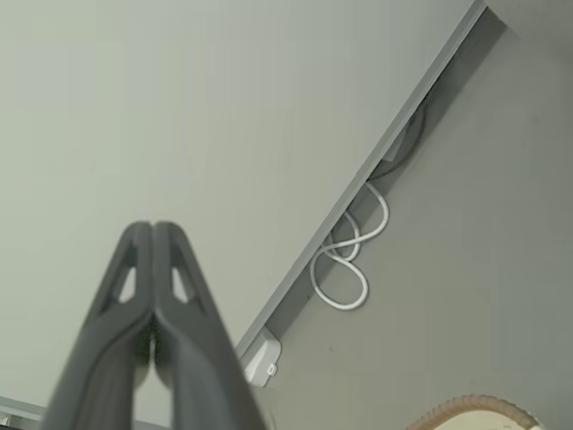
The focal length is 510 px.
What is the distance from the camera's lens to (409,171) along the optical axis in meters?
0.839

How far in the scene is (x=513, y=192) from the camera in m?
0.683

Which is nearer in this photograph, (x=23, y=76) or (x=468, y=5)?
(x=23, y=76)

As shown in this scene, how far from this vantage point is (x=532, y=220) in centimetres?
64.9

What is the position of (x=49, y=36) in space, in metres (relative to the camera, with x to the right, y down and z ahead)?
(-0.286, -0.222, 0.571)

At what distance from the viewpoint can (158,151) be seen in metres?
0.692

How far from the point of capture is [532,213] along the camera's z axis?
25.65 inches

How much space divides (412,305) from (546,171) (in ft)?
0.762

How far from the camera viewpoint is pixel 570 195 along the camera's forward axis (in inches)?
24.54

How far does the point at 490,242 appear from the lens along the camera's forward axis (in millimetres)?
684

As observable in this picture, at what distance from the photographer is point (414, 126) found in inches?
33.73

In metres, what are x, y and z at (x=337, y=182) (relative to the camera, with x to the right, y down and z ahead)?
(0.073, -0.049, 0.806)

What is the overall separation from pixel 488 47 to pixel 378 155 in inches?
8.27

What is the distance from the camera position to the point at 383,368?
29.58 inches

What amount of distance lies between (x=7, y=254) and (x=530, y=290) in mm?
684

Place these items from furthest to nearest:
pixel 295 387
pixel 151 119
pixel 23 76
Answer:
pixel 295 387 > pixel 151 119 > pixel 23 76

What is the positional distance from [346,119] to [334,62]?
0.087m

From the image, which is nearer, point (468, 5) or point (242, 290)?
point (468, 5)

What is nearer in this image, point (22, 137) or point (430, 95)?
point (22, 137)

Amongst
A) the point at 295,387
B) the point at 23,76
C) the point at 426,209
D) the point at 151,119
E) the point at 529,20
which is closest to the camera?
the point at 529,20

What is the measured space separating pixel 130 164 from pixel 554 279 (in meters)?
0.520

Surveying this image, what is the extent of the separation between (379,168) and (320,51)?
26.7 centimetres

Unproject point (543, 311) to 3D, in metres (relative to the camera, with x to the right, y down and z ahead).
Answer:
(0.263, 0.101, 0.602)
